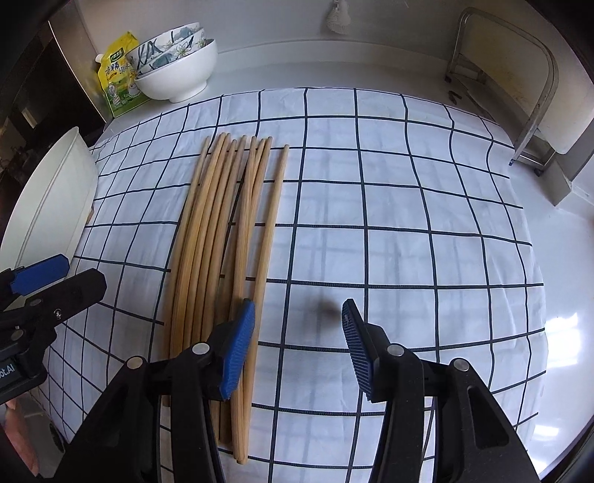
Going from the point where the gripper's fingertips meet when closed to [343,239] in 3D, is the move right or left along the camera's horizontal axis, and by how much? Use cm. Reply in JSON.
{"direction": "right", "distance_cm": 2.8}

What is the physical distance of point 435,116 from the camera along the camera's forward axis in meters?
0.155

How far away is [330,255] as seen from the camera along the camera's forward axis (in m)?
0.143

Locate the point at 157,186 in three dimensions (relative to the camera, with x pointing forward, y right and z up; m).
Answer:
(0.186, -0.137, 0.066)

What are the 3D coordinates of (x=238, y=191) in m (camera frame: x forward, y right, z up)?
(0.168, -0.047, 0.048)

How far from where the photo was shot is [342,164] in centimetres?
17.2

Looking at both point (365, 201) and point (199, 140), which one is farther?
point (199, 140)

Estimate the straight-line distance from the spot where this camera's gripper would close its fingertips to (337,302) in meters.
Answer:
0.024

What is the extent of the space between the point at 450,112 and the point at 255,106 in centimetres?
19.5

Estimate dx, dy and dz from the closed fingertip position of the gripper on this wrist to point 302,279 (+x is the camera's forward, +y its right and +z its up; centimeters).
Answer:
(1.0, 0.1, 2.1)

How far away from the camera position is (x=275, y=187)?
16.4 cm

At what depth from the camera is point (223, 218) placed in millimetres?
156

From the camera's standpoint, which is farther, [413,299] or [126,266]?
[126,266]

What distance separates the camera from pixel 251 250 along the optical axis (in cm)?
14.9

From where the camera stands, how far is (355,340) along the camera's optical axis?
0.092m

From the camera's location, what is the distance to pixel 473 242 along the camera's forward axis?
0.439ft

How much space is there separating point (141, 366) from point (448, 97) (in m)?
0.422

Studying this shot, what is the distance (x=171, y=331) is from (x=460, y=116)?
1.012 ft

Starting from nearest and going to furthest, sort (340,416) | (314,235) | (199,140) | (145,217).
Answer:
(340,416) < (314,235) < (145,217) < (199,140)

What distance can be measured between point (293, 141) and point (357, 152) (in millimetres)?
58

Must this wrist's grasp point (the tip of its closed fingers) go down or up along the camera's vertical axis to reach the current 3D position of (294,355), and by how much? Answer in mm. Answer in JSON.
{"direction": "down", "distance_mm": 22}

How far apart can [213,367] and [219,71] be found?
1.450 feet

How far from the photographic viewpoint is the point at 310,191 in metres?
0.163

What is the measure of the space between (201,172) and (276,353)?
16.1 cm

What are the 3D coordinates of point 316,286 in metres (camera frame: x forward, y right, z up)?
(0.137, 0.011, -0.020)

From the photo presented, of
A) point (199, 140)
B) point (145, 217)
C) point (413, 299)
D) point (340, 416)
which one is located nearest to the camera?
point (340, 416)
